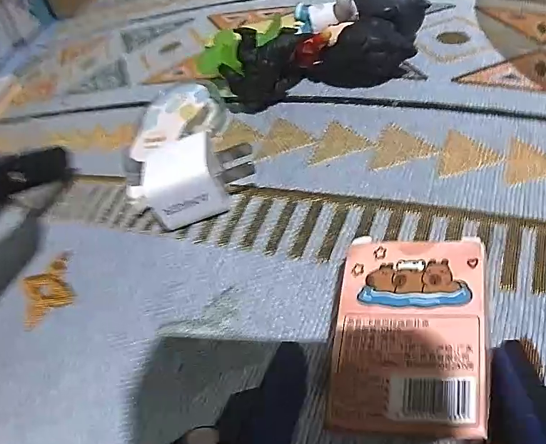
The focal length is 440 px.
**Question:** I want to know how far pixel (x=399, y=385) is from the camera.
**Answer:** approximately 99 mm

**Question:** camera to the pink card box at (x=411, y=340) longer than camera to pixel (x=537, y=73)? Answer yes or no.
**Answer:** no

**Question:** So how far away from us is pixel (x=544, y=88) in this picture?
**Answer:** approximately 175 mm

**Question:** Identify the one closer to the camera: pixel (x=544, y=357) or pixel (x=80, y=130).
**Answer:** pixel (x=544, y=357)

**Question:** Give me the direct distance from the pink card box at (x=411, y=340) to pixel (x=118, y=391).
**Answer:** approximately 111 mm

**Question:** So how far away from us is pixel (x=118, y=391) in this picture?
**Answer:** approximately 151 mm

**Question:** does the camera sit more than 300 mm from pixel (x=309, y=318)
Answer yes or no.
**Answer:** no

